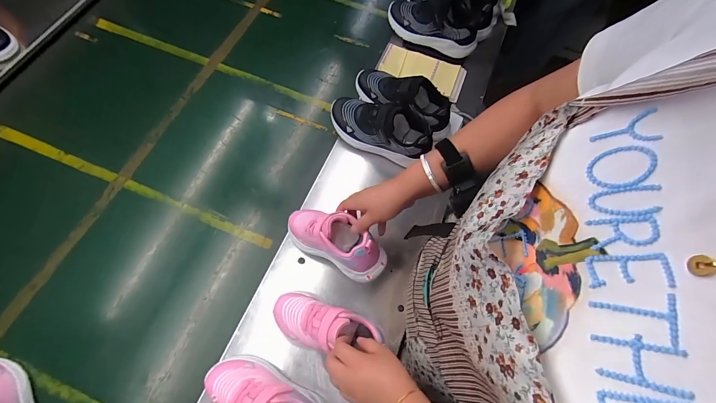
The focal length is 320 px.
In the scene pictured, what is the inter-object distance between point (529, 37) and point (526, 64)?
18.0cm

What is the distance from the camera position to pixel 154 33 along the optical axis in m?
1.151

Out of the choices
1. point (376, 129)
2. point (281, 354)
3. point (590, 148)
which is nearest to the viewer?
point (590, 148)

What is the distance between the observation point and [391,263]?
709 mm

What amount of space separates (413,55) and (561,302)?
711mm

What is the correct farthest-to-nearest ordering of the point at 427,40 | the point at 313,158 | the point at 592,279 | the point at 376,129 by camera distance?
the point at 427,40 > the point at 313,158 > the point at 376,129 > the point at 592,279

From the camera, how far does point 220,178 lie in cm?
66.6

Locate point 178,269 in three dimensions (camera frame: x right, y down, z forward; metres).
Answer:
(-0.365, 0.138, 0.643)

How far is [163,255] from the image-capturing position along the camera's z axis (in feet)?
2.027

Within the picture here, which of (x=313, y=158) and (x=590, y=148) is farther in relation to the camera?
(x=313, y=158)

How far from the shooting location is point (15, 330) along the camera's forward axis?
0.614 m

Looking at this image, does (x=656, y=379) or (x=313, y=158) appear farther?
(x=313, y=158)

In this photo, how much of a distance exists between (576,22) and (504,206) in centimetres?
156.0

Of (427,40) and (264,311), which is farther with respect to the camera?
(427,40)

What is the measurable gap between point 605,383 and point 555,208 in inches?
3.85

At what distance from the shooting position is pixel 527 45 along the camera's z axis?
4.278ft

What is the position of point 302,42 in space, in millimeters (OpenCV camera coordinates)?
(-148, -424, 848)

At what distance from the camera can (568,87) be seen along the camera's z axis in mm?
355

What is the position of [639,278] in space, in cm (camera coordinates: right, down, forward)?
(14.9, 4.1, 16.8)

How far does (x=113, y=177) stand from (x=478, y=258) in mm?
752

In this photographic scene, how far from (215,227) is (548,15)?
136.5cm

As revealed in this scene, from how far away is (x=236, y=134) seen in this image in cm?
70.2

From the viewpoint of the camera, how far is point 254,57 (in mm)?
863
